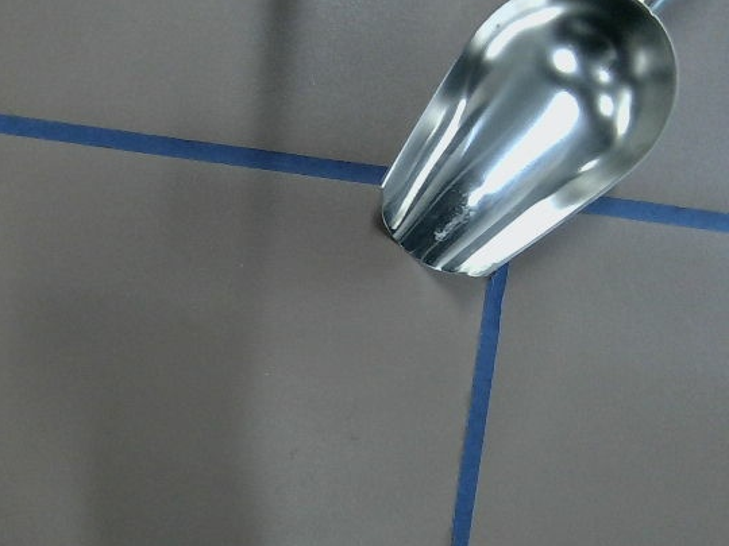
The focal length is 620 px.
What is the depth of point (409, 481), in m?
0.329
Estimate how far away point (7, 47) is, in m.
0.324
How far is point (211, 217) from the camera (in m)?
0.326
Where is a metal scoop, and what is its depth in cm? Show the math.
Position in the image: (533, 124)
Opposite edges: (471, 39), (630, 171)
Size in the image = sqrt((630 - 471)^2 + (171 - 39)^2) = 207 px
Actual size: about 9.7 cm
Depth = focal length * actual size / size in the image = 620 * 9.7 / 207 = 29.1 cm
